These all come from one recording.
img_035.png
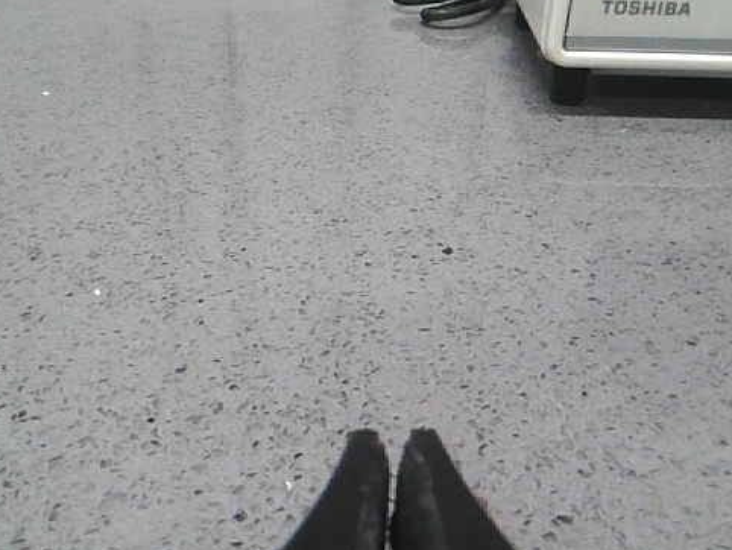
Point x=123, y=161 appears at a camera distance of 32.3 cm.
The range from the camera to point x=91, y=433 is 19.2 cm.
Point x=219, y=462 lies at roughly 18.4 cm from the camera.
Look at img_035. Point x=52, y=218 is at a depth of 28.3 cm.
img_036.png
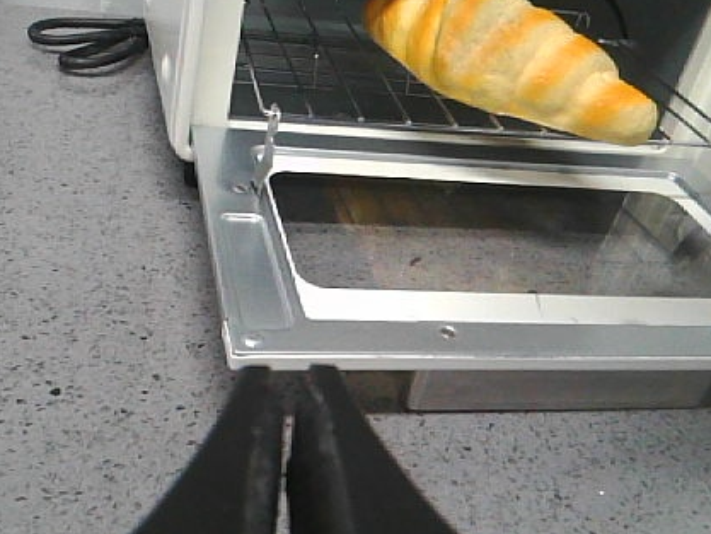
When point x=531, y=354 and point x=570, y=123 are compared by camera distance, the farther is point x=570, y=123.
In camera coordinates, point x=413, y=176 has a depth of 41.4 cm.
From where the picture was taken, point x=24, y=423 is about 28.4 cm away.
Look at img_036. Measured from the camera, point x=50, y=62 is 52.9 cm away.
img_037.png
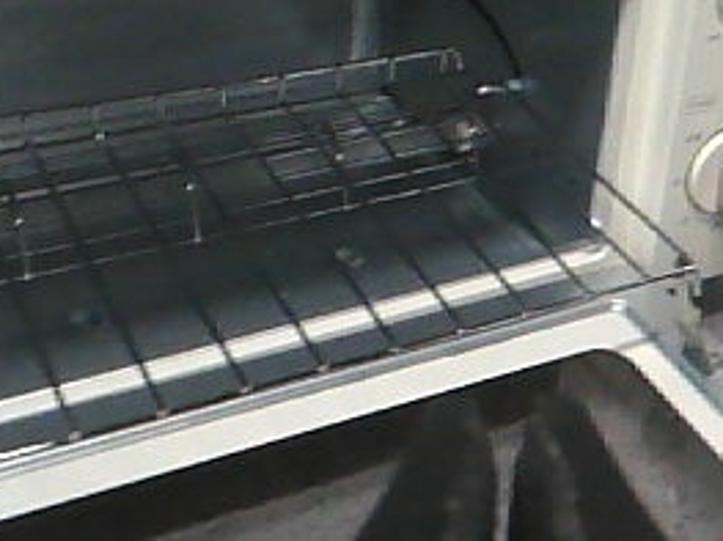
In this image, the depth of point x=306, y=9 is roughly 61.1 cm.
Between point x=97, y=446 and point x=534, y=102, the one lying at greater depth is point x=534, y=102.
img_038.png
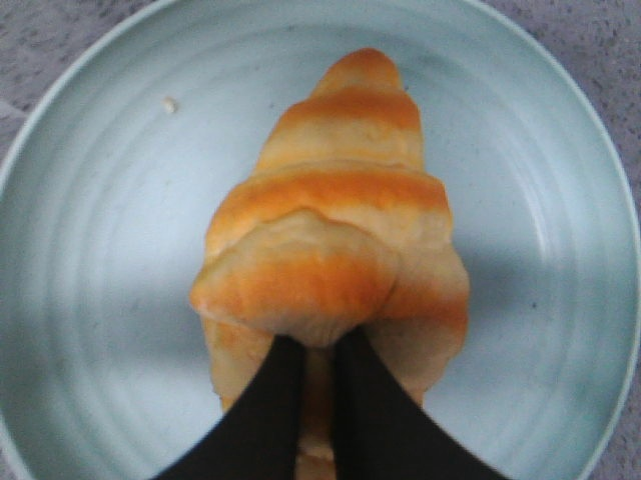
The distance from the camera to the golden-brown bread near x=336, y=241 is 11.2 cm.
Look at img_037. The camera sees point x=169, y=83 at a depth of 60.9 cm.
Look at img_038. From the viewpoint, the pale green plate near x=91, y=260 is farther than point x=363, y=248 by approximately 3.9 cm.
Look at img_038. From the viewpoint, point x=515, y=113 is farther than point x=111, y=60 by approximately 4.3 cm.
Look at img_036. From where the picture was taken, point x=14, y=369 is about 30.3 cm away.
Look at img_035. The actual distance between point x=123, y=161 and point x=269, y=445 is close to 18.1 cm.
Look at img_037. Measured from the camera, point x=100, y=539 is 43.2 cm away.
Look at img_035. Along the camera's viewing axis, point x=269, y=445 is 18.8 cm out.
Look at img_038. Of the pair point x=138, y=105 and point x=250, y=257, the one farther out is point x=138, y=105.
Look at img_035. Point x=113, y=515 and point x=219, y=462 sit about 2.6 cm from each other.
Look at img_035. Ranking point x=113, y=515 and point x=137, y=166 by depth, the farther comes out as point x=137, y=166.
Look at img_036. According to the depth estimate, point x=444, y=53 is 39.0 cm from the camera.
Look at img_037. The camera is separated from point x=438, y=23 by 56.9 cm.
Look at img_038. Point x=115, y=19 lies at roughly 15.9 cm from the camera.
